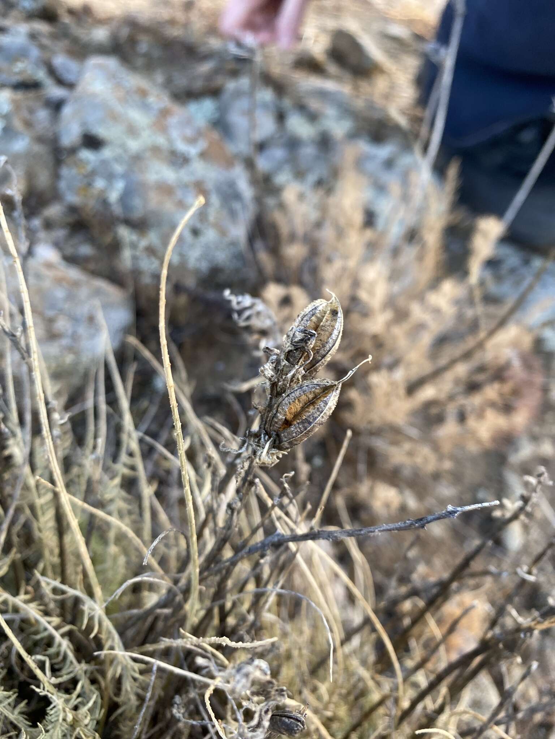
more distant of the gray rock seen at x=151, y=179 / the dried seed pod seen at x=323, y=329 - the gray rock
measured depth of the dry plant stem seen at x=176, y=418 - 137 millimetres
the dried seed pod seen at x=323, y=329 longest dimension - 15 millimetres
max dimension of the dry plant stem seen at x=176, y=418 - 77 millimetres
